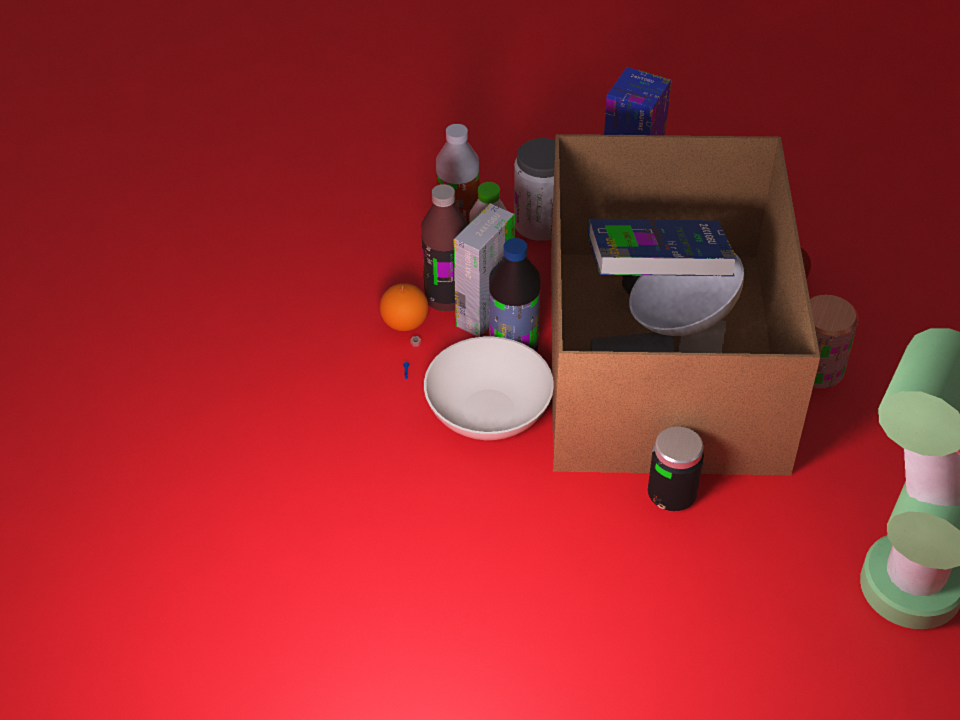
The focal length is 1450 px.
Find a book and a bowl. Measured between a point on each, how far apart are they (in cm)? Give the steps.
Book: at (661, 247), depth ≈ 184.8 cm
Bowl: at (684, 301), depth ≈ 193.5 cm
Difference across the image ≈ 7.7 cm
Depth difference = 193.5 - 184.8 = 8.7 cm
Straight-line distance = √(difference across the image² + depth difference²) = √(7.7² + 8.7²) = 11.6 cm
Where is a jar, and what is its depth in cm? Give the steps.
Position in the image: (534, 188)
Edges: (531, 238), (535, 139)
Apparent size = √((535 - 531)² + (238 - 139)²) = 99 px
True size ≈ 14.5 cm
Distance from the camera = focal length · true size / apparent size = 1450 · 14.5 / 99 = 212.4 cm
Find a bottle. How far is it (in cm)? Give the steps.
Position in the image: (515, 296)
Edges: (489, 293), (539, 295)
Apparent size = √((539 - 489)² + (295 - 293)²) = 50 px
True size ≈ 6.5 cm
Distance from the camera = focal length · true size / apparent size = 1450 · 6.5 / 50 = 188.5 cm
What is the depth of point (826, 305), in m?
1.881
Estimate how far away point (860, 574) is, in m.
1.732
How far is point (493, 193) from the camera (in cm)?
196.9
